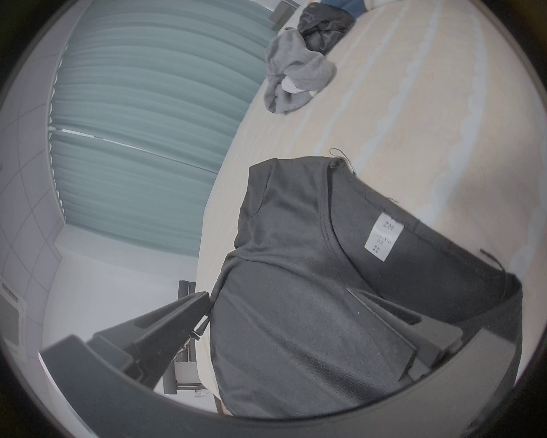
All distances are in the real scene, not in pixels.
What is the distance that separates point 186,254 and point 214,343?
7.842 feet

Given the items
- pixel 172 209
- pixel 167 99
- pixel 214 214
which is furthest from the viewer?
pixel 172 209

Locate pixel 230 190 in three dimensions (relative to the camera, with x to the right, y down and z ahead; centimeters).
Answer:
(-16.5, -11.2, 55.9)

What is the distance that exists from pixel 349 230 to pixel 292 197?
97 mm

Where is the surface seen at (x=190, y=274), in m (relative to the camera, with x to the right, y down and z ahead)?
(-1.373, 0.906, 2.161)

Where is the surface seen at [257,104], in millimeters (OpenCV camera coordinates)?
(-86, -613, 665)

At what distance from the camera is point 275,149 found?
0.974 feet

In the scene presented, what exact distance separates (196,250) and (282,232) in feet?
8.292

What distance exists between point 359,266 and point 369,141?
11.9 centimetres

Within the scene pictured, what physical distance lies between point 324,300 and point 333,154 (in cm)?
15.6

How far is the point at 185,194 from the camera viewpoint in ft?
5.241

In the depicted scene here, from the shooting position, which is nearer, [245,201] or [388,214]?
[388,214]

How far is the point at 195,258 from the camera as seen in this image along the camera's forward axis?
239.4 cm

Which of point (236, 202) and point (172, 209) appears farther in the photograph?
point (172, 209)

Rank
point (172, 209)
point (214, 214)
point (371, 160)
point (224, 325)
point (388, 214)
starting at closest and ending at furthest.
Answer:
point (388, 214)
point (371, 160)
point (224, 325)
point (214, 214)
point (172, 209)

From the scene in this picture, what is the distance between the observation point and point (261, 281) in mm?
223

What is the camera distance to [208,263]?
63.0 centimetres

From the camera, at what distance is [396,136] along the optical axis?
97 mm

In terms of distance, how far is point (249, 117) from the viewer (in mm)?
740

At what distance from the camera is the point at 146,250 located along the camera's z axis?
192.7 centimetres

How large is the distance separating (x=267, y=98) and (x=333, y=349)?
506mm

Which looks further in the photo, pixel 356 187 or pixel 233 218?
pixel 233 218

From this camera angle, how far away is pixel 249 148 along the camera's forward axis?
48.6 centimetres
